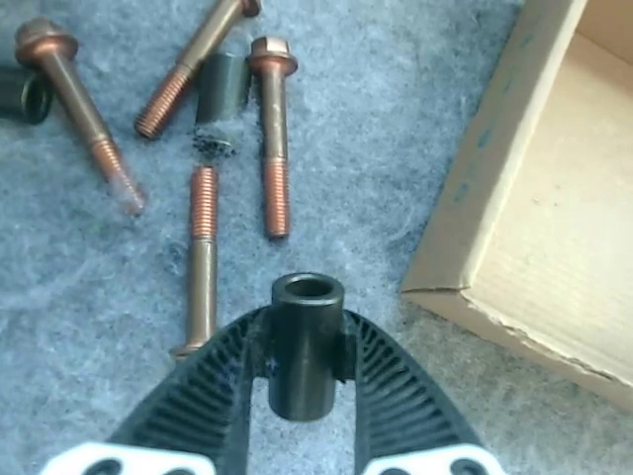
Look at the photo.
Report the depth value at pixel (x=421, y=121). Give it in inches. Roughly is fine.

8 inches

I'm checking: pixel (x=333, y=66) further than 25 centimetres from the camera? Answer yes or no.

no

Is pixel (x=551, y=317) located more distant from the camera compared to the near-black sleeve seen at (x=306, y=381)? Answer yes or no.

yes

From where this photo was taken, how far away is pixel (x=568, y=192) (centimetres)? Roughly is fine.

20 centimetres

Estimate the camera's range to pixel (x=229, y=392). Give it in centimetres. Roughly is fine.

9 centimetres

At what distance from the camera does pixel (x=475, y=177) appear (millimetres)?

152 millimetres

